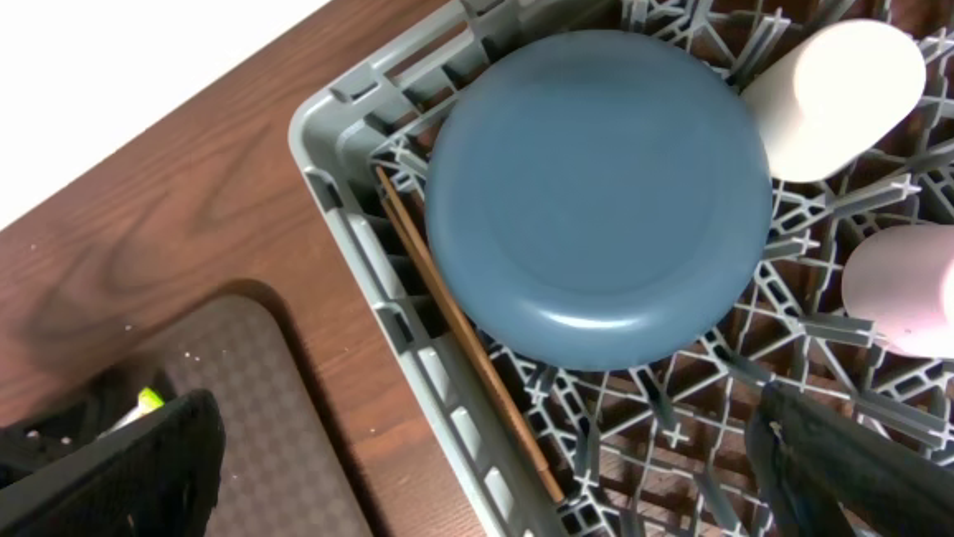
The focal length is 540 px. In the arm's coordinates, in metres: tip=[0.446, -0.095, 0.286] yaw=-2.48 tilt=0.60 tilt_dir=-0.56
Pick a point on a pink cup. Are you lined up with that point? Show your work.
Pink cup: at (928, 271)
Spot straight below the gripper: (561, 351)
Gap right in the image ≈ 0.172 m
Gap up in the image ≈ 0.041 m
Image right, in the arm's axes = (cos(yaw), sin(yaw)) = (cos(-2.48), sin(-2.48)) = (-0.789, -0.614)
Image up, in the arm's axes = (-sin(yaw), cos(yaw)) = (0.614, -0.789)
Move = gap right × image right + gap up × image up = 0.172 × (-0.789, -0.614) + 0.041 × (0.614, -0.789) = (-0.111, -0.138) m
New position = tip + move = (0.446, -0.095) + (-0.111, -0.138) = (0.335, -0.233) m
Length of the move = √((-0.111)² + (-0.138)²) = 0.177 m
Lined up (within 0.02 m)? 0.177 ≥ 0.02, so no
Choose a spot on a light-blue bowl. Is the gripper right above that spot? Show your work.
Light-blue bowl: at (601, 184)
Spot straight below the gripper: (561, 351)
Gap right in the image ≈ 0.022 m
Gap up in the image ≈ 0.085 m
Image right, in the arm's axes = (cos(yaw), sin(yaw)) = (cos(-2.48), sin(-2.48)) = (-0.789, -0.614)
Image up, in the arm's axes = (-sin(yaw), cos(yaw)) = (0.614, -0.789)
Move = gap right × image right + gap up × image up = 0.022 × (-0.789, -0.614) + 0.085 × (0.614, -0.789) = (0.035, -0.081) m
New position = tip + move = (0.446, -0.095) + (0.035, -0.081) = (0.481, -0.176) m
Length of the move = √(0.035² + (-0.081)²) = 0.088 m
Lined up (within 0.02 m)? 0.088 ≥ 0.02, so no
